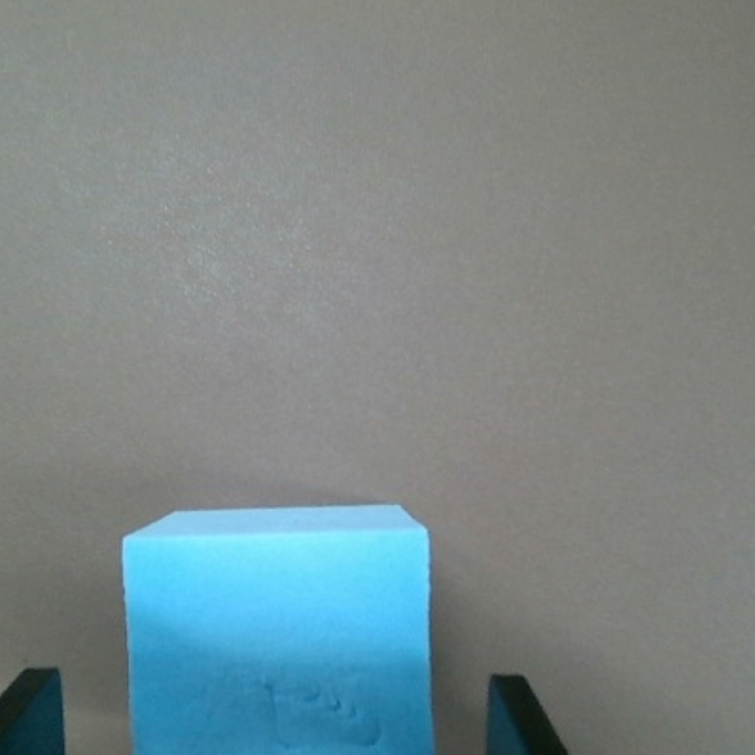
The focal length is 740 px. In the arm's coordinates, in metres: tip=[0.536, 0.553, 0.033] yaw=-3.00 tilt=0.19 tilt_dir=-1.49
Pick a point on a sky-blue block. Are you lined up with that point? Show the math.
Sky-blue block: at (280, 632)
Spot straight below the gripper: (282, 689)
Gap right in the picture ≈ 0.001 m
Gap up in the picture ≈ 0.016 m
Picture right, in the arm's axes = (cos(yaw), sin(yaw)) = (cos(-3.00), sin(-3.00)) = (-0.990, -0.141)
Picture up, in the arm's axes = (-sin(yaw), cos(yaw)) = (0.141, -0.990)
Move = gap right × picture right + gap up × picture up = 0.001 × (-0.990, -0.141) + 0.016 × (0.141, -0.990) = (0.001, -0.016) m
Target = tip + move = (0.536, 0.553) + (0.001, -0.016) = (0.537, 0.537) m
Distance to move = √(0.001² + (-0.016)²) = 0.016 m
Lined up (within 0.02 m)? 0.016 < 0.02, so yes
